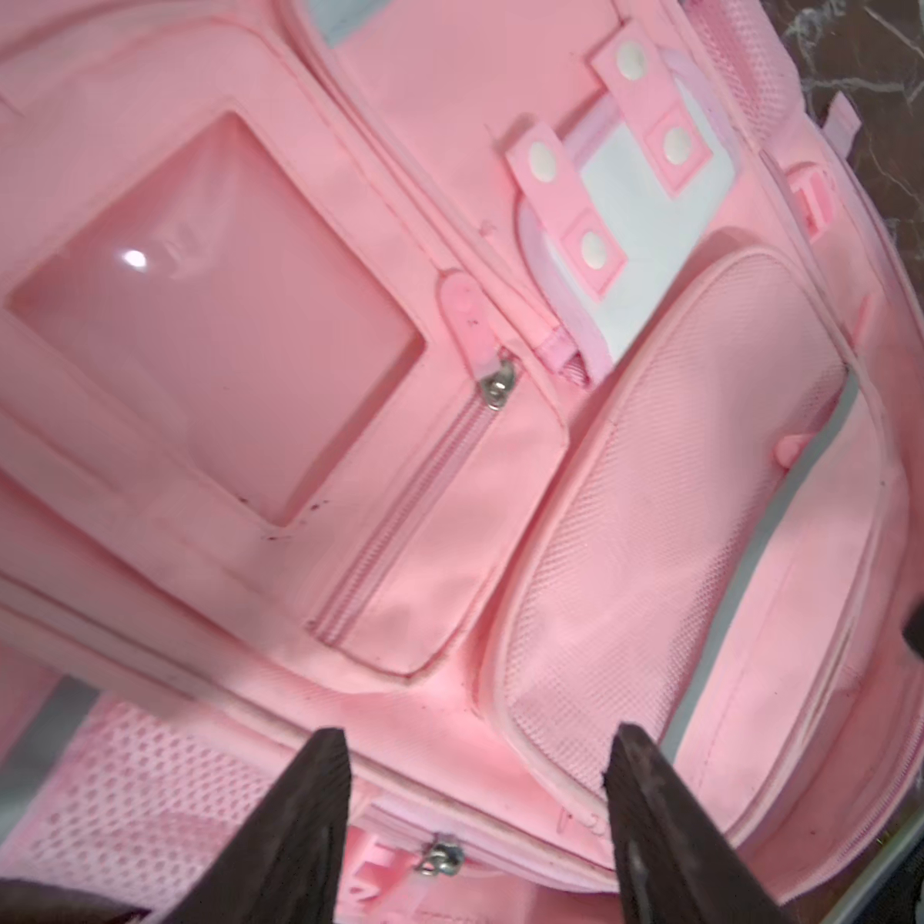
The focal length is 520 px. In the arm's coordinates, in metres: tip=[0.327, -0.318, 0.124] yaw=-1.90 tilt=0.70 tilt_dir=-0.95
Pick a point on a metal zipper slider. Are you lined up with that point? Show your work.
Metal zipper slider: pixel (437, 856)
Where the gripper would land if it went straight down: (396, 671)
Offset right in the image ≈ 0.016 m
Offset up in the image ≈ -0.056 m
Image right, in the arm's axes = (cos(yaw), sin(yaw)) = (cos(-1.90), sin(-1.90)) = (-0.323, -0.946)
Image up, in the arm's axes = (-sin(yaw), cos(yaw)) = (0.946, -0.323)
Move = offset right * image right + offset up * image up = 0.016 * (-0.323, -0.946) + (-0.056) * (0.946, -0.323) = (-0.058, 0.003) m
New position = tip + move = (0.327, -0.318) + (-0.058, 0.003) = (0.269, -0.315) m
Length of the move = sqrt((-0.058)^2 + 0.003^2) = 0.058 m
Lined up (within 0.02 m)? 0.058 >= 0.02, so no
